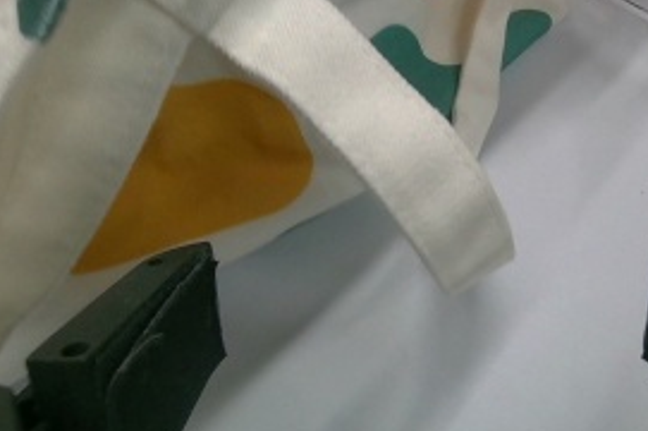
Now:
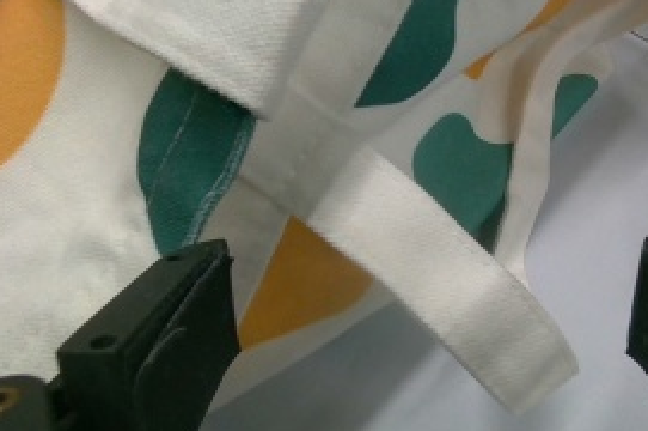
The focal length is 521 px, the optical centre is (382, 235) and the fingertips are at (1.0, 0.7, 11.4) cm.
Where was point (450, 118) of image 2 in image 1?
[395, 30]
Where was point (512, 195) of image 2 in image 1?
[460, 113]
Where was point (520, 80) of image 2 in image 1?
[471, 7]
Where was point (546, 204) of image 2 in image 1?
[495, 129]
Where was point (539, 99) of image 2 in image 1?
[489, 22]
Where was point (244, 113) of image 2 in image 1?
out of view
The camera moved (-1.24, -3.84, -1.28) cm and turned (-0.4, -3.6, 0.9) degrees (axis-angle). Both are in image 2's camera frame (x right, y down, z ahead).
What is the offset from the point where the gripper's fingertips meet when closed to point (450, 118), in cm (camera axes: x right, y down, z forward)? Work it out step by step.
In image 1: (395, 30)
Lens distortion: small
With the camera's turn undone = (395, 30) rotated by (0.4, 3.6, -0.9) degrees = (425, 25)
Shift in y = 25 - 118 = -93 px
Pixels from centre = 25 - 235 = -210 px
Depth = (focal length · move down - pixels from centre · move ahead) / shift = (521 · (-3.84) - (-210) · (-1.28)) / (-93) = (-2000.64 - 268.8) / (-93) = -2269.44 / (-93) = 24.4 cm
Right of the camera = (x - centre x) · depth / focal length = (450 - 382) · 24.4 / 521 = 3.2 cm
Down from the camera = (y - centre y) · depth / focal length = (118 - 235) · 24.4 / 521 = -5.5 cm
From the fingertips = (right, down, depth) - fingertips = (3.2, -5.5, 24.4) - (1.0, 0.7, 11.4) = (2.2, -6.2, 13.0) cm
Between the fingers? no
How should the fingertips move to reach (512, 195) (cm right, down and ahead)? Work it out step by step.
In image 1: (460, 113)
Lens distortion: small
With the camera's turn undone = (460, 113) rotated by (0.4, 3.6, -0.9) degrees = (492, 106)
Shift in y = 106 - 195 = -89 px
Pixels from centre = 106 - 235 = -129 px
Depth = (focal length · move down - pixels from centre · move ahead) / shift = (521 · (-3.84) - (-129) · (-1.28)) / (-89) = (-2000.64 - 165.12) / (-89) = -2165.76 / (-89) = 24.3 cm
Right of the camera = (x - centre x) · depth / focal length = (512 - 382) · 24.3 / 521 = 6.1 cm
Down from the camera = (y - centre y) · depth / focal length = (195 - 235) · 24.3 / 521 = -1.9 cm
From the fingertips = (right, down, depth) - fingertips = (6.1, -1.9, 24.3) - (1.0, 0.7, 11.4) = (5.1, -2.6, 12.9) cm
Between the fingers? no
